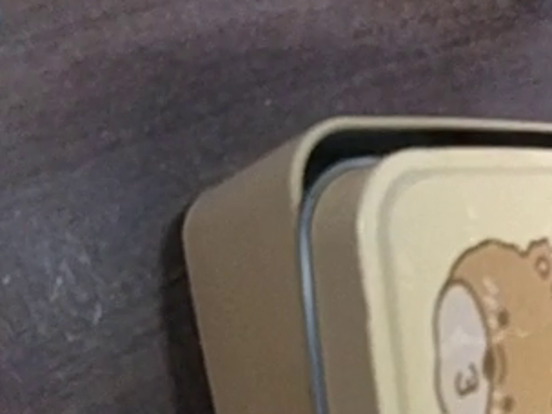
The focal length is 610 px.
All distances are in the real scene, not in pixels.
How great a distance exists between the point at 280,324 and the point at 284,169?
23mm

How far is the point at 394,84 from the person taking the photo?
6.69 inches

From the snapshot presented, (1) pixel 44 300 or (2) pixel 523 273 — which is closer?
(2) pixel 523 273

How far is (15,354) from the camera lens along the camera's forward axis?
0.112 meters

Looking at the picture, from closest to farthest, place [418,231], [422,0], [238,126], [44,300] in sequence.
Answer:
[418,231] < [44,300] < [238,126] < [422,0]

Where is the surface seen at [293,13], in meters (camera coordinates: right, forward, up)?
(0.003, 0.158, 0.051)

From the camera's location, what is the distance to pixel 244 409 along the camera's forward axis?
0.109 meters

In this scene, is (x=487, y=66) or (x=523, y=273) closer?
(x=523, y=273)

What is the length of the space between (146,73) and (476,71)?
10.7 cm

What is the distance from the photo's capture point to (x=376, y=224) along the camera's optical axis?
79mm

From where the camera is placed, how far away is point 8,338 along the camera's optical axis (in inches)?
4.42

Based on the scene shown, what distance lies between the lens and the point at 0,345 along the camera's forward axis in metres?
0.111

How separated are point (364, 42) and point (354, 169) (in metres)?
0.091

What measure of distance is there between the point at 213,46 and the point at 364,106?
4.4 cm

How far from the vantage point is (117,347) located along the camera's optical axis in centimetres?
12.2

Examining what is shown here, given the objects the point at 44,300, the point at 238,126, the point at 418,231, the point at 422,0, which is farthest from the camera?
the point at 422,0

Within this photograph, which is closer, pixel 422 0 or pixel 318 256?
pixel 318 256

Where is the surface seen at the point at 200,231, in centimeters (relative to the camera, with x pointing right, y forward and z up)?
(-1.5, 11.8, -0.5)

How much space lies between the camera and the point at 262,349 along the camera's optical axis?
0.099 meters

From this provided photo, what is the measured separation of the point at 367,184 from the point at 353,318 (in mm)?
18

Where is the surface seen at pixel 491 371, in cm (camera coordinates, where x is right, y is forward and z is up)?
(3.3, 8.7, -2.5)

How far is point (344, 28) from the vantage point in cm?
16.5

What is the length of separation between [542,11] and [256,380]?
0.608 feet
